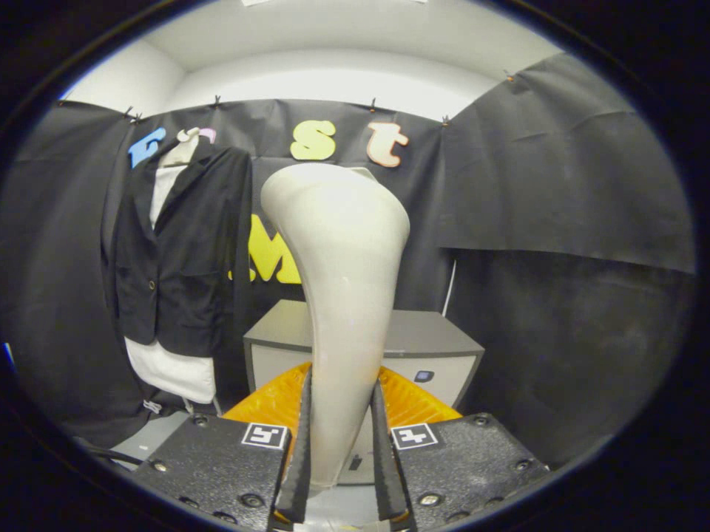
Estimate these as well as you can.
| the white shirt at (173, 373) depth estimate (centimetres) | 42.1 |
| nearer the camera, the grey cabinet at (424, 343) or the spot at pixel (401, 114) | grey cabinet at (424, 343) |
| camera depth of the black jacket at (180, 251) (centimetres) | 46.2 |
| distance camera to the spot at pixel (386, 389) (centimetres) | 10.7 |
